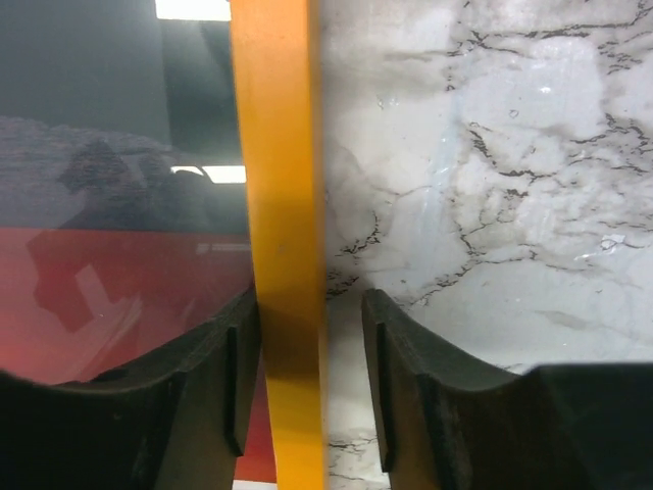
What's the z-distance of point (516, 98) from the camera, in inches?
4.8 in
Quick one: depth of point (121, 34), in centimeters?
12.4 cm
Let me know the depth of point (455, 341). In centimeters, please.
15.7 cm
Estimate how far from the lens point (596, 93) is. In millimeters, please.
119 mm
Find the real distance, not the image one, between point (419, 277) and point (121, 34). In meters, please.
0.127 m
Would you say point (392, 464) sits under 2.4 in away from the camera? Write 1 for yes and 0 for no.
0
